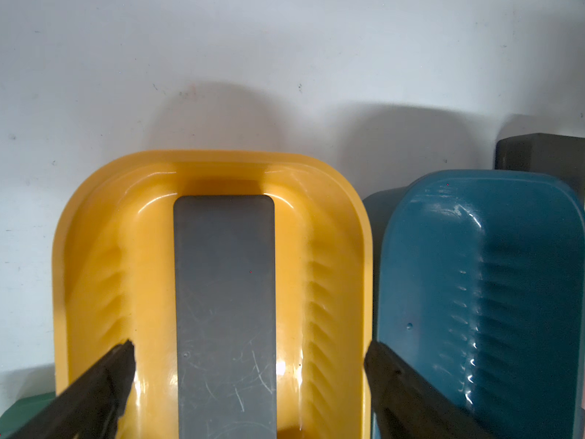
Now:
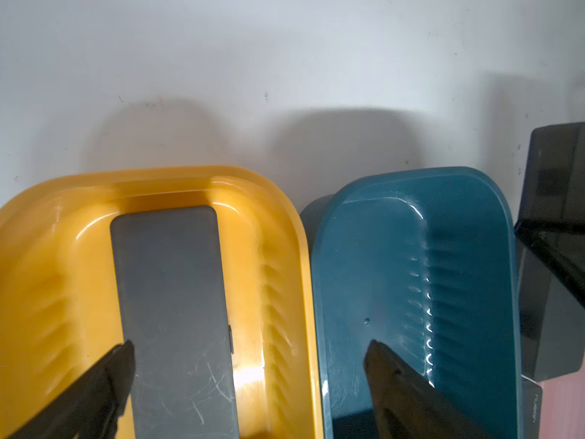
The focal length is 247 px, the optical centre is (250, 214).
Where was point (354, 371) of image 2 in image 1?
hidden
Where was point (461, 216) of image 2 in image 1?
[525, 231]
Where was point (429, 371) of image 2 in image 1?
[468, 391]
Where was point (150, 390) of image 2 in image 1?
[197, 370]
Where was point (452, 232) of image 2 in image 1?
[511, 247]
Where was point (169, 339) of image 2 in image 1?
[218, 322]
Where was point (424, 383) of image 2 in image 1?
on the gripper
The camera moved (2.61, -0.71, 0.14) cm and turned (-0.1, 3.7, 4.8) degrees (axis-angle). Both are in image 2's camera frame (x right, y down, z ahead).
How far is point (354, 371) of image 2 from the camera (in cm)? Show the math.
Same point in image 1: hidden, so can't triangulate
Depth by eye: about 22.4 cm
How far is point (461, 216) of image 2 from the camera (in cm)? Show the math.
Same point in image 1: (525, 231)
Lens distortion: small
With the camera's turn undone = (525, 231) rotated by (0.1, -3.7, -4.8) degrees = (492, 209)
Disparity in x = 492 - 461 = 31 px
Pixels from centre = 492 - 250 = 242 px
Depth = (focal length * move right - pixels from centre * move ahead) / disparity = (247 * 2.61 - 242 * 0.14) / 31 = (644.67 - 33.88) / 31 = 610.79 / 31 = 19.7 cm
